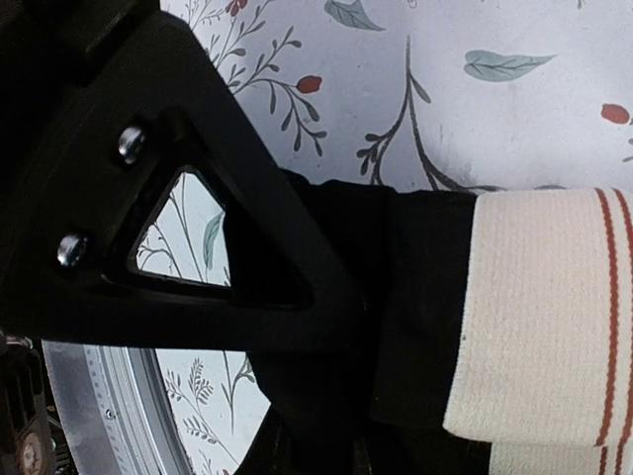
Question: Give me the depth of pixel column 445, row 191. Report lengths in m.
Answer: 0.083 m

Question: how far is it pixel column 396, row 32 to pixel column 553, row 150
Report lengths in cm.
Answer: 6.2 cm

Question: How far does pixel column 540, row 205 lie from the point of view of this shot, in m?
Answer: 0.061 m

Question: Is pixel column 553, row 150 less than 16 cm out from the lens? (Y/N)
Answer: Y

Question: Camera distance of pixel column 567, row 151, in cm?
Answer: 6.8 cm

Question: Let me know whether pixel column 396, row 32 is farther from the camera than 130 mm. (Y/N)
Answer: N

